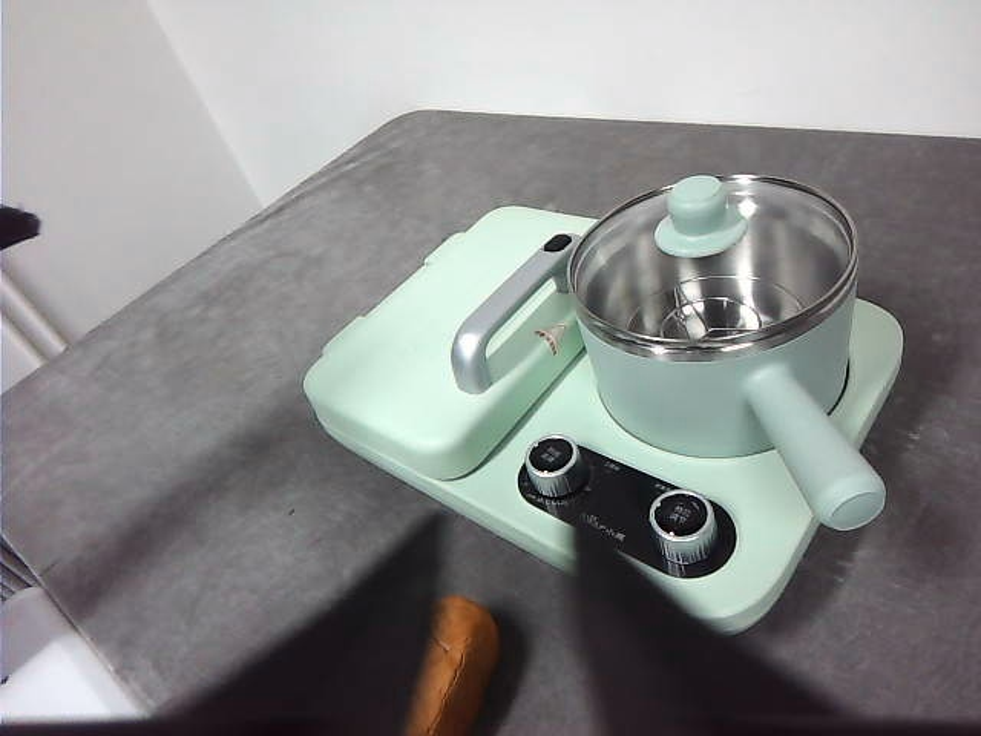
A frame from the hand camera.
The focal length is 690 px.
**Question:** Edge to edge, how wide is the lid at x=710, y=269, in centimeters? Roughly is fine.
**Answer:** 10 cm

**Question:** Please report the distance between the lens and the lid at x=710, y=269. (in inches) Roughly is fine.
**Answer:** 16 in

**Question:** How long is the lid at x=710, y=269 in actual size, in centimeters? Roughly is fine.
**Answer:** 16 cm

